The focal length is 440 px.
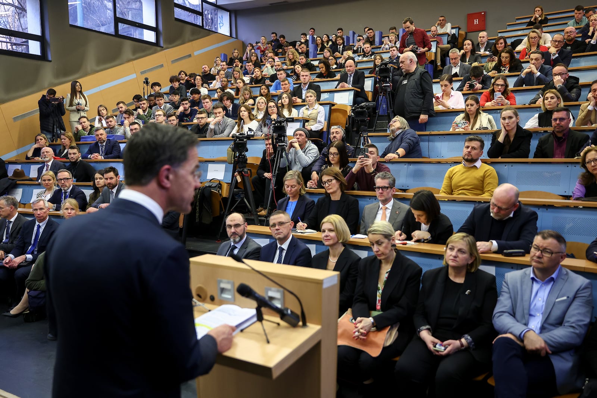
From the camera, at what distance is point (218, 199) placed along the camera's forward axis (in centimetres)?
475

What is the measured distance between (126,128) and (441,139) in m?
4.97

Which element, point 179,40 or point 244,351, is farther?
point 179,40

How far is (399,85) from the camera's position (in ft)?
16.9

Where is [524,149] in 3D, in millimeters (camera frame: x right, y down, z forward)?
(1973, -430, 3824)

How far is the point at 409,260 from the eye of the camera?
2.51m

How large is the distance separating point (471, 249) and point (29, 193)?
558cm

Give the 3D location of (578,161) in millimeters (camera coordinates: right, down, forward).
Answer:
(2181, -290, 3406)

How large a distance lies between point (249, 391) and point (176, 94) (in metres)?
7.60

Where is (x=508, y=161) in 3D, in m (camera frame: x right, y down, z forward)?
(1.79, -0.32, 3.72)

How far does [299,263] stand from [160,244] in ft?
6.51

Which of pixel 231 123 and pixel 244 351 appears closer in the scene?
pixel 244 351

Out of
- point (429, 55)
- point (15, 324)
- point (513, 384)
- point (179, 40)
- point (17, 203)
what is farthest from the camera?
point (179, 40)

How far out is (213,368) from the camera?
5.87 ft

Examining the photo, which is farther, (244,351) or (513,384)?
(513,384)

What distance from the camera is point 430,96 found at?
4957 mm

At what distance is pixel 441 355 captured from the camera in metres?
2.17

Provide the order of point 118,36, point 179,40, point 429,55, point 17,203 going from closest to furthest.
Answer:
point 17,203
point 429,55
point 118,36
point 179,40

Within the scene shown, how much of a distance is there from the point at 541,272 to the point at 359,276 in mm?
960

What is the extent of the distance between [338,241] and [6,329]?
276 centimetres

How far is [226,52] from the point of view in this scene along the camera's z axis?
13.3m

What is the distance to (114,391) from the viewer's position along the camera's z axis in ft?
3.14

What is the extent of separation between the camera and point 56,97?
7.59 metres
